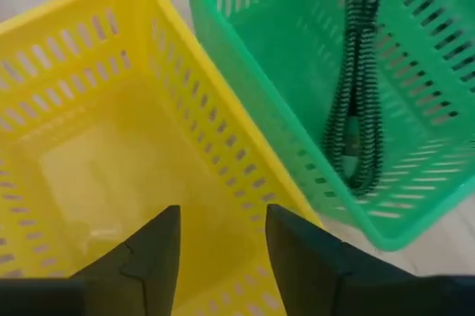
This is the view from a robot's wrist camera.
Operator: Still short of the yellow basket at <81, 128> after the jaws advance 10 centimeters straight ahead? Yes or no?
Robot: No
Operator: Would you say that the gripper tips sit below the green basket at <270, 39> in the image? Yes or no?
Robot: Yes.
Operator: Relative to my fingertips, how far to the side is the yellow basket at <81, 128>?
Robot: Probably 7.5 centimeters to the left.
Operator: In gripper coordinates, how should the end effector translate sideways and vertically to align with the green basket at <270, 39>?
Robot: It's 3.4 centimeters to the right and 6.5 centimeters up in the gripper's frame.
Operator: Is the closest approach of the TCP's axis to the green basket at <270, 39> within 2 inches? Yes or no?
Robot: No
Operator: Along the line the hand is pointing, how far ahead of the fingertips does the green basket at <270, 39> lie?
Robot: 10.2 centimeters forward.
